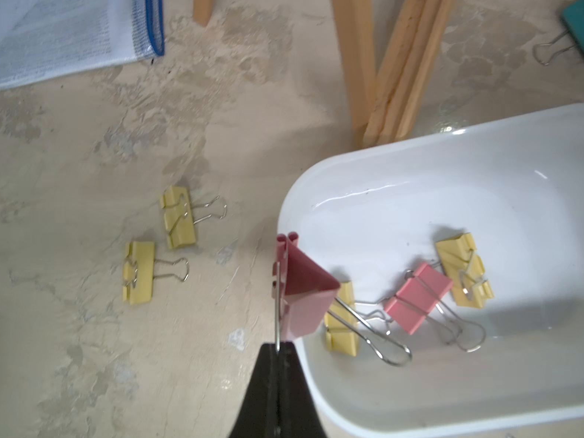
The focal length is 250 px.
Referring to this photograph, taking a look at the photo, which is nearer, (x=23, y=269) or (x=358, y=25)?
(x=358, y=25)

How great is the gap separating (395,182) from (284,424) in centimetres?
20.0

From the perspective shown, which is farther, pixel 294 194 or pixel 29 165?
pixel 29 165

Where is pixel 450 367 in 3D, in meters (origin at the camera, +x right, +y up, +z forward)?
(0.121, -0.106, 0.199)

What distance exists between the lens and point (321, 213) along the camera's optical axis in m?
0.222

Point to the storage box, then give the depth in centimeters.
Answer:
(436,182), 22.2 centimeters

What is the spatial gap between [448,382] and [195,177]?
0.252m

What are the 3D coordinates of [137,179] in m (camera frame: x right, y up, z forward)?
(-0.150, 0.036, 0.233)

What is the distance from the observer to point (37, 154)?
0.782 feet

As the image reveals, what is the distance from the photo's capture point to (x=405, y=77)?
7.03 inches

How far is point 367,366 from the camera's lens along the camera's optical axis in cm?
20.6

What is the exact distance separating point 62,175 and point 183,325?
18.5 centimetres

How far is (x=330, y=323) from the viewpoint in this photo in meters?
0.203

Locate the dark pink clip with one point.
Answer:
[305, 290]

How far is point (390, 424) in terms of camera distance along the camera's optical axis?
15.3cm

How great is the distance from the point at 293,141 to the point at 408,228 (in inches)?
4.89

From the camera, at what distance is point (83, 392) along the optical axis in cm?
21.8

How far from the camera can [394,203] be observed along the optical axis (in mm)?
220

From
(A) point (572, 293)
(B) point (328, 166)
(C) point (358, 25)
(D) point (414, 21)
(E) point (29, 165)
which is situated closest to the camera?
(C) point (358, 25)
